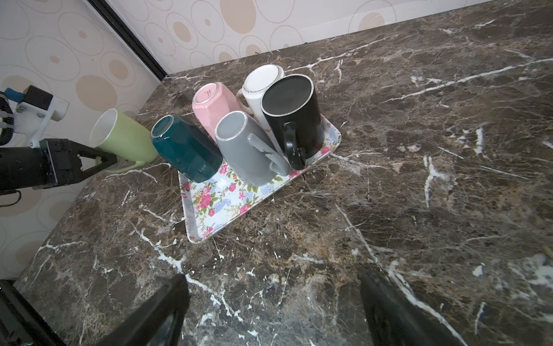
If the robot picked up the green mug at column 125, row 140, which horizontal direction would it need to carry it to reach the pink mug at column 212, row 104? right
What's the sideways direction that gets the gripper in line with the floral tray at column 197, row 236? left
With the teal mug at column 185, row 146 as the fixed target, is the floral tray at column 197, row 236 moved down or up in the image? up
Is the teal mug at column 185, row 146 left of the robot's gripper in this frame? yep
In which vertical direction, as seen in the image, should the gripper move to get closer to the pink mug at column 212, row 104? up
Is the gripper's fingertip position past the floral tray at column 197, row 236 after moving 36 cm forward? yep
